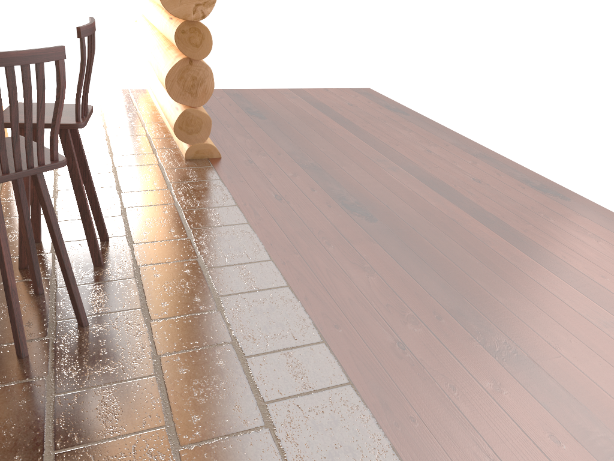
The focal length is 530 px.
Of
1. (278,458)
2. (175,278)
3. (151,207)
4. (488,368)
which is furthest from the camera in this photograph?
(151,207)

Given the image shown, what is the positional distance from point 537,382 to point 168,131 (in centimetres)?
420

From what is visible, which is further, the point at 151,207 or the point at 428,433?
the point at 151,207

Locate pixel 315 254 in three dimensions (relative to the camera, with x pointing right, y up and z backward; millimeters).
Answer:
(52, -153, -3434)

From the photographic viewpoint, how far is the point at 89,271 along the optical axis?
3.05 metres

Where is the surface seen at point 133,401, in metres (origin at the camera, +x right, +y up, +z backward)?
(-0.72, -0.71, -2.22)

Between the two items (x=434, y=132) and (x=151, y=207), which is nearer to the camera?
(x=151, y=207)

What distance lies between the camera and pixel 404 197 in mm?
4398

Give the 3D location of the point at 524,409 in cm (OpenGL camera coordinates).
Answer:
(97, -80, -236)

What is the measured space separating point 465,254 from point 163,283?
199 centimetres

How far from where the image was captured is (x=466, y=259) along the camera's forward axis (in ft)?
11.6

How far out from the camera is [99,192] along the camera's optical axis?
13.1 feet

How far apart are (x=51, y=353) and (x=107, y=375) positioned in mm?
308

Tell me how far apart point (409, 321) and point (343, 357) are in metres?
0.50

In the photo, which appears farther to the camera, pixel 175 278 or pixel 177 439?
pixel 175 278

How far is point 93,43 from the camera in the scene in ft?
8.89

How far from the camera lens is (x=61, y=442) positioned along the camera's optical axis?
2008mm

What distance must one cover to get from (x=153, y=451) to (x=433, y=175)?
364 cm

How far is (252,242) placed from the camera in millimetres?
3506

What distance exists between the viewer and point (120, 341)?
2.54m

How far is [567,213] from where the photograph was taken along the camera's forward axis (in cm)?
437

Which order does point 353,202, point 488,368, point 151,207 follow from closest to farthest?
point 488,368 < point 151,207 < point 353,202

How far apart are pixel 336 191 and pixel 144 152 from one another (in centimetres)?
180
